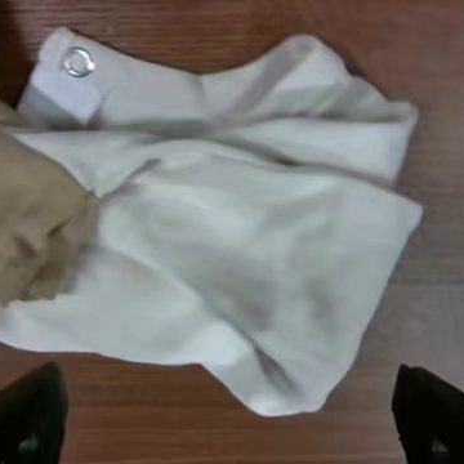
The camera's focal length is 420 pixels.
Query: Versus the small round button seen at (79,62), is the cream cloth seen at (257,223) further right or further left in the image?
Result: right
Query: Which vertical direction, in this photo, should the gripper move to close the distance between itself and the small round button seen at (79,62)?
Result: up
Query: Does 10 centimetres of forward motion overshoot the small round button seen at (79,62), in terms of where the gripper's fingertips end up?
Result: Yep
